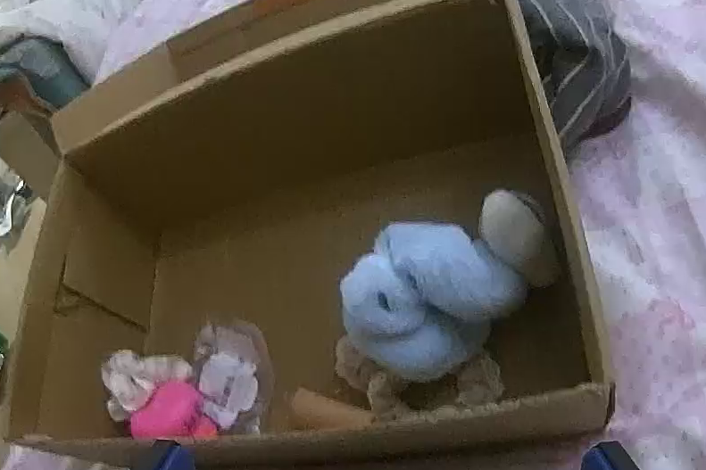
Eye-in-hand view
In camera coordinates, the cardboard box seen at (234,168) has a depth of 12.6 inches.
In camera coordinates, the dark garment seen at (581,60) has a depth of 10.8 inches.
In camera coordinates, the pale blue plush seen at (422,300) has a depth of 8.8 inches.
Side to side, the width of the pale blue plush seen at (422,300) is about 2.5 inches.
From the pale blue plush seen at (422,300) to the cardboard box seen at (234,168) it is 6.6 inches.
